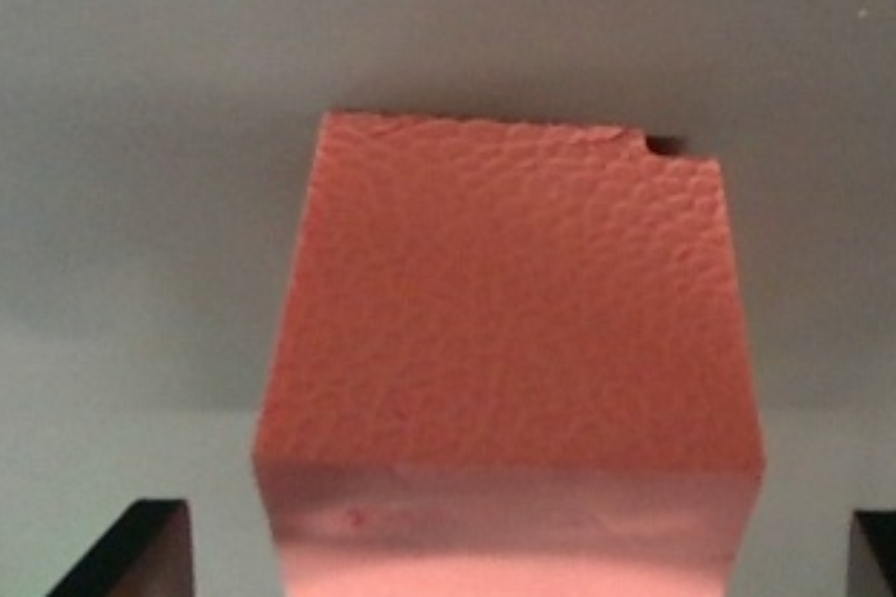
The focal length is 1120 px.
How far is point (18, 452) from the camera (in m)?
0.23
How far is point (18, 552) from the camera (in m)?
0.25
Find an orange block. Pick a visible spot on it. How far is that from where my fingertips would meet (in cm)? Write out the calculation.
Where the fingertips would meet: pixel (522, 567), depth ≈ 16.4 cm
Orange block: pixel (509, 449), depth ≈ 12.9 cm
Forward = object depth - fingertip depth = 12.9 - 16.4 = -3.5 cm
Right of the fingertips ≈ 0.1 cm
Down from the fingertips ≈ -2.7 cm
Distance = √(forward² + right² + down²) = √((-3.5)² + 0.1² + (-2.7)²) = 4.4 cm
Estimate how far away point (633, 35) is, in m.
0.16
